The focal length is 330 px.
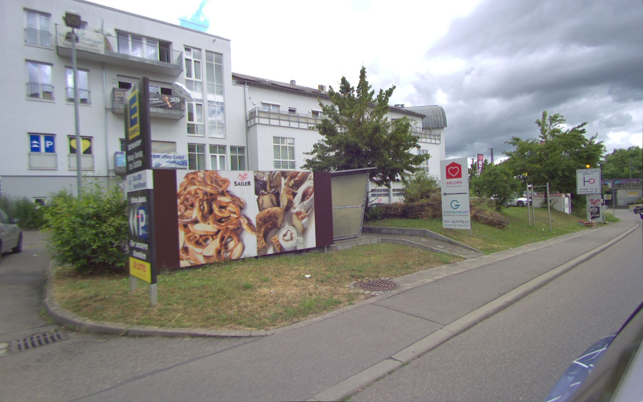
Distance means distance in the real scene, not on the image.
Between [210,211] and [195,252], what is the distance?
0.93 meters

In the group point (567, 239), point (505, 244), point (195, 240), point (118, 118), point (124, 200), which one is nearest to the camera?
point (124, 200)

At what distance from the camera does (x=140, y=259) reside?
7.27 meters

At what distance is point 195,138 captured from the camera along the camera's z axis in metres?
27.4

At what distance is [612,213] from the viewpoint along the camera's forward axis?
34.8 metres

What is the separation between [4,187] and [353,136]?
22.0 meters

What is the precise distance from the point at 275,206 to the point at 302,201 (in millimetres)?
851

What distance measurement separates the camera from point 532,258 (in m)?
8.38

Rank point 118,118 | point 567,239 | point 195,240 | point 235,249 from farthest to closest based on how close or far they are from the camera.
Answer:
point 118,118 > point 567,239 > point 235,249 > point 195,240

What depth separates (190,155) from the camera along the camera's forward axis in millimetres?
31474

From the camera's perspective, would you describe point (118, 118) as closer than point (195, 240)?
No

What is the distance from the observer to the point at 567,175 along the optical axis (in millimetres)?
26195

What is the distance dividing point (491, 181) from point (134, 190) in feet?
56.3

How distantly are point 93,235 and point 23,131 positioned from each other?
68.7ft

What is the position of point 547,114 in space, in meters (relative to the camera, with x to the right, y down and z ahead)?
(20.26, -7.03, 29.24)

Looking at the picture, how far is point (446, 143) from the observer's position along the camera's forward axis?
5059cm

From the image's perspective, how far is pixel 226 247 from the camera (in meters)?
7.82

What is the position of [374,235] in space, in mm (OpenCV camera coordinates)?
(1989, 1287, 11627)

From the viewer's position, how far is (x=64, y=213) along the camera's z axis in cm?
666

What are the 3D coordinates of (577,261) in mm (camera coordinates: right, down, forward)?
(6271, 1487, 7999)

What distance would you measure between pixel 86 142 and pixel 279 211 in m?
21.3

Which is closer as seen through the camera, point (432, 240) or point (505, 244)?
point (432, 240)

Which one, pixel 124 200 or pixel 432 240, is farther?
pixel 432 240
